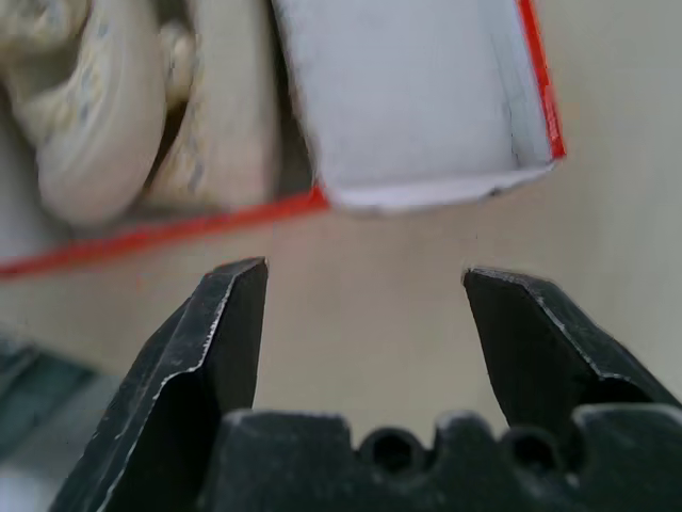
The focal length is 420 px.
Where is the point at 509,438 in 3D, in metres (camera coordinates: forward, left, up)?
(0.060, -0.025, -0.026)

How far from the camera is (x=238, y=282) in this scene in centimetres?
7.8

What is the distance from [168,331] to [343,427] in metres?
0.031

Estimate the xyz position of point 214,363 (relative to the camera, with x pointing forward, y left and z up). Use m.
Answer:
(0.063, 0.018, -0.016)

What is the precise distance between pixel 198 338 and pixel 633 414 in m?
0.063

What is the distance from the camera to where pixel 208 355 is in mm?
62

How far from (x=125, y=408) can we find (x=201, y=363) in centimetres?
1.1

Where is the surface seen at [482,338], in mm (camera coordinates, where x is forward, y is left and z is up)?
(96, -33, -19)

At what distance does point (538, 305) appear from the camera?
72mm

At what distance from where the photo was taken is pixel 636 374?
0.199 ft

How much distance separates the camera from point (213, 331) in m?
0.065

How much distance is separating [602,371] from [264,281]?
0.067 metres

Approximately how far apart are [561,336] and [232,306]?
5.4cm

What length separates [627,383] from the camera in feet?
0.197

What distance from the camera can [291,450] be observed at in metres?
0.055

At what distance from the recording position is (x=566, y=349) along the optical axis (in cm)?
6.6

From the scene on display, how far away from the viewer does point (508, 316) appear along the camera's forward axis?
8.2 cm
